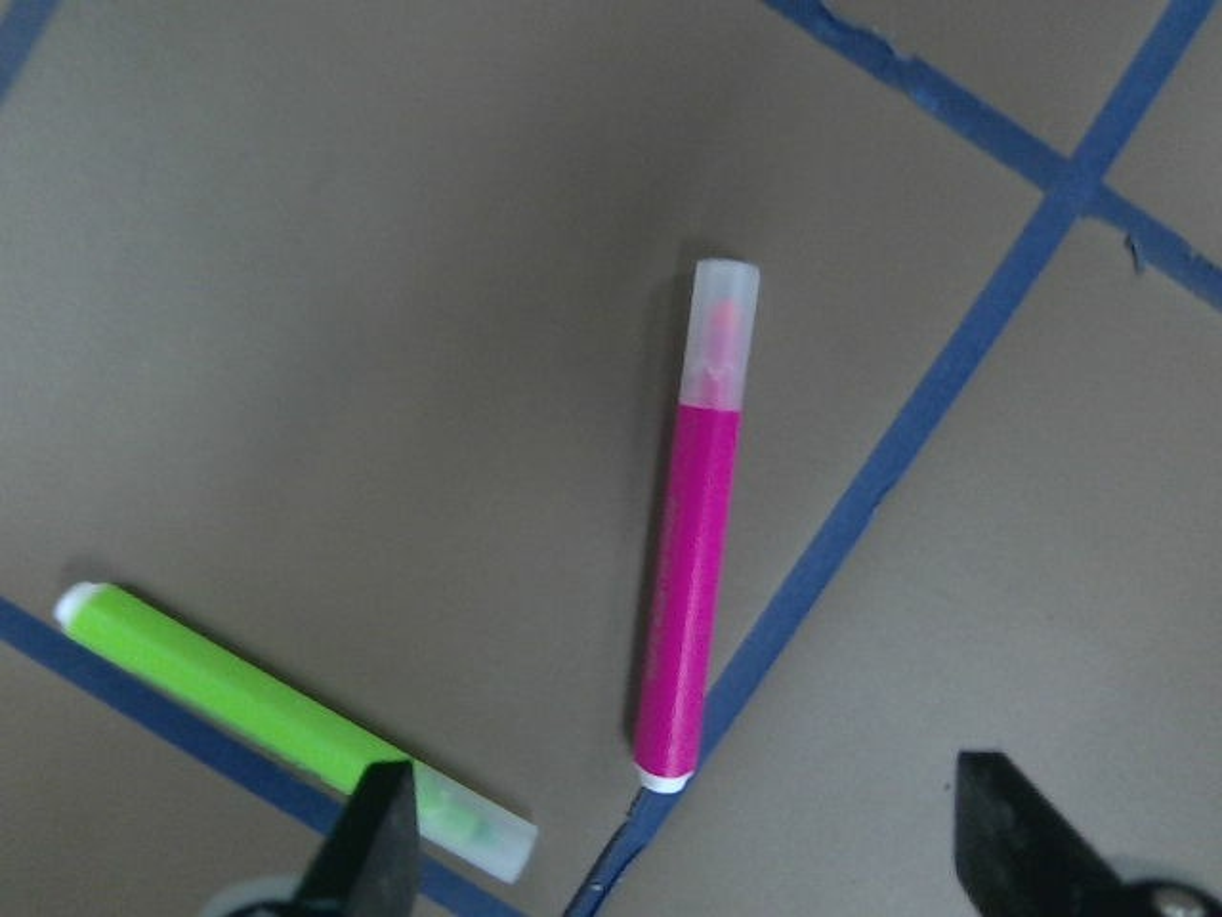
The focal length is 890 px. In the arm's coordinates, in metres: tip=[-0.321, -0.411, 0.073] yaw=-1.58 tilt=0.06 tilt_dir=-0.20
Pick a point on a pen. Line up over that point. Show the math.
Pen: pixel (669, 717)
Going straight down, the gripper lands at: (661, 681)
Offset right in the picture ≈ 0.002 m
Offset up in the picture ≈ -0.009 m
Picture right, in the arm's axes = (cos(yaw), sin(yaw)) = (cos(-1.58), sin(-1.58)) = (-0.009, -1.000)
Picture up, in the arm's axes = (-sin(yaw), cos(yaw)) = (1.000, -0.009)
Move = offset right · picture right + offset up · picture up = 0.002 · (-0.009, -1.000) + (-0.009) · (1.000, -0.009) = (-0.009, -0.002) m
Target = tip + move = (-0.321, -0.411) + (-0.009, -0.002) = (-0.330, -0.413) m
Distance to move = √((-0.009)² + (-0.002)²) = 0.009 m
Lined up already (within 0.02 m)? 0.009 < 0.02, so yes
